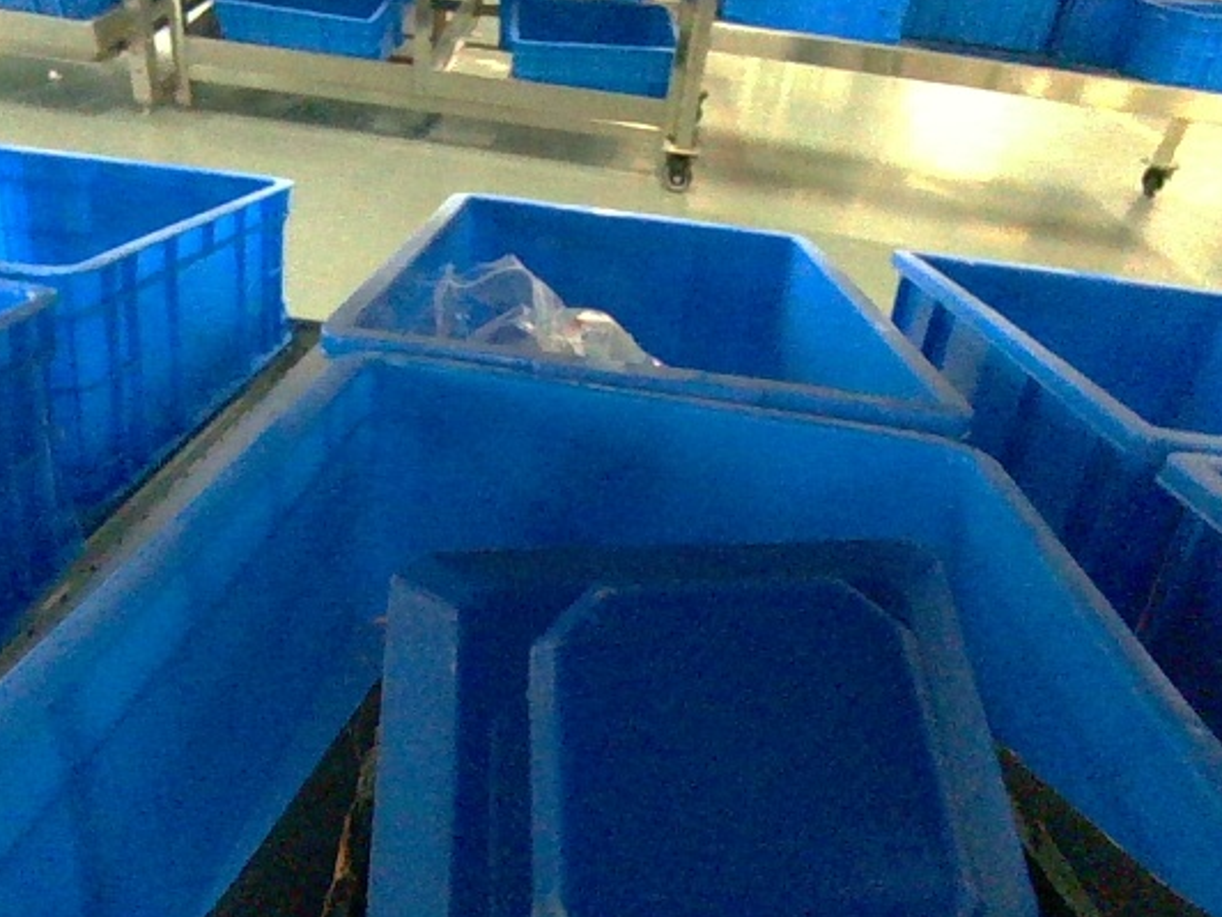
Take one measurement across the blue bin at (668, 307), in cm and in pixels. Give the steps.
Real size ~ 34.2 cm
Edge pixels: (379, 269), (900, 339)
Apparent size = sqrt((900 - 379)**2 + (339 - 269)**2) = 526 px
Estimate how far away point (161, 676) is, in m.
0.284
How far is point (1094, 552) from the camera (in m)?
0.525
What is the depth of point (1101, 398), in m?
0.528
